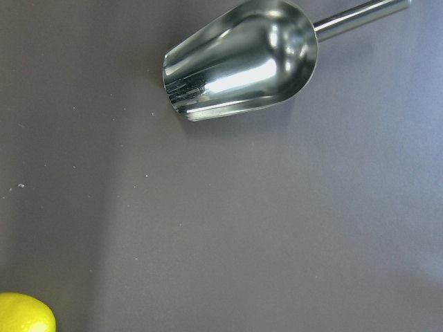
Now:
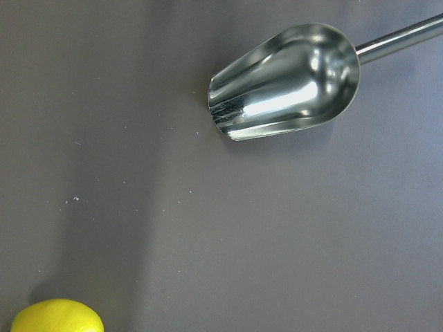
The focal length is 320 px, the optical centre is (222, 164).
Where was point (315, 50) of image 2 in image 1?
[274, 26]
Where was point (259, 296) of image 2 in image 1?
[221, 280]
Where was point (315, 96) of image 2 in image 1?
[274, 74]
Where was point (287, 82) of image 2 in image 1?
[245, 59]
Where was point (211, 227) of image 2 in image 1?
[170, 212]
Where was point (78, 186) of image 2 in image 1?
[23, 171]
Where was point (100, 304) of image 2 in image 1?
[52, 296]
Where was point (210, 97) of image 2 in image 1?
[166, 74]
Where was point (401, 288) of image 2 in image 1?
[360, 266]
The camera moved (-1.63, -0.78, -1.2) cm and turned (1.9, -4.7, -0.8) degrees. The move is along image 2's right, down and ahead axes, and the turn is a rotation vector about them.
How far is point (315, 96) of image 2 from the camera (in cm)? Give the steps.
In image 1: (274, 74)
Lens distortion: small
With the camera's turn undone = (274, 74) rotated by (-1.9, 4.7, 0.8) degrees = (302, 85)
Disparity in x = 302 - 315 = -13 px
Pixels from centre = 302 - 222 = 80 px
Depth = (focal length * move right - pixels from centre * move ahead) / disparity = (320 * (-1.63) - 80 * (-1.2)) / (-13) = (-521.6 - (-96)) / (-13) = -425.6 / (-13) = 32.7 cm
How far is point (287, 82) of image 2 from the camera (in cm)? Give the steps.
In image 1: (245, 59)
Lens distortion: small
With the camera's turn undone = (245, 59) rotated by (-1.9, 4.7, 0.8) degrees = (273, 70)
Disparity in x = 273 - 287 = -14 px
Pixels from centre = 273 - 222 = 51 px
Depth = (focal length * move right - pixels from centre * move ahead) / disparity = (320 * (-1.63) - 51 * (-1.2)) / (-14) = (-521.6 - (-61.2)) / (-14) = -460.4 / (-14) = 32.9 cm
